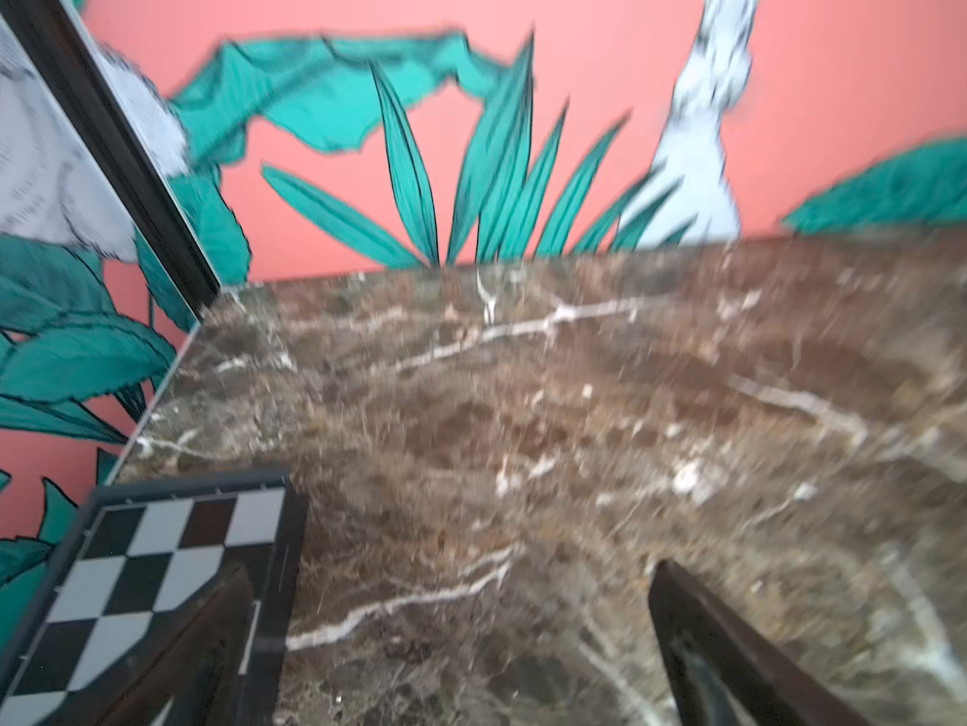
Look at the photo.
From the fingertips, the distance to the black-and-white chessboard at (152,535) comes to 0.215 m.
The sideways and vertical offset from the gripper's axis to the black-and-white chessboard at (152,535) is 0.164 m to the left and 0.100 m down.
